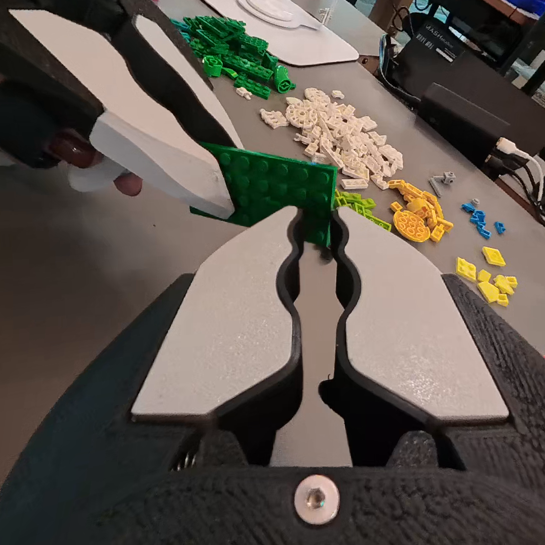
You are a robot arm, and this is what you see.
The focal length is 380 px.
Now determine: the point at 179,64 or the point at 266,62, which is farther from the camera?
The point at 266,62
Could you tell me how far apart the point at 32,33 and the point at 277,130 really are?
21.3 centimetres
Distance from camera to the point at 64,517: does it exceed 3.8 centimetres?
Yes
